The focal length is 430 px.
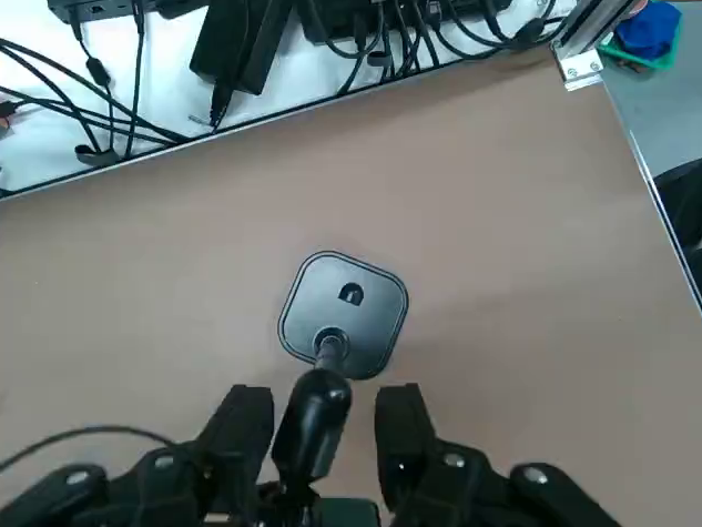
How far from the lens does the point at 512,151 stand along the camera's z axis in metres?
0.511

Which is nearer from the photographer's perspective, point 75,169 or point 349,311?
point 349,311

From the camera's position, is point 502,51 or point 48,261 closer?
point 48,261

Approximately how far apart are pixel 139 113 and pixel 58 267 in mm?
199

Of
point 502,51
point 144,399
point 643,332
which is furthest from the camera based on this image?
point 502,51

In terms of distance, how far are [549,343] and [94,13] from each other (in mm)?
655

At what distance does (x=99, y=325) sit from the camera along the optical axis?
466 mm

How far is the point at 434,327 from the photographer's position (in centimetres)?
47.9

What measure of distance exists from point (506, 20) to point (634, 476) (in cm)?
56.4

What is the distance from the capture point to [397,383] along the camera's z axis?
1.537ft

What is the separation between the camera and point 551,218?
0.501 m

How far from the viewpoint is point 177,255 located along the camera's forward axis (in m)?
0.479

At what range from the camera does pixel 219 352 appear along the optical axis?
46.7cm

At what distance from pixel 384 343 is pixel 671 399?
33.7 cm

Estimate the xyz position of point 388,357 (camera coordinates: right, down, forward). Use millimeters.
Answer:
(40, 101, 457)

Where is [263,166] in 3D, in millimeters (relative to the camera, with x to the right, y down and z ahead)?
(-101, -112, 497)

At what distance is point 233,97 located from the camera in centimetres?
51.3

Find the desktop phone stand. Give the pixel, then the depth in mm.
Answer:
[343, 313], 460 mm
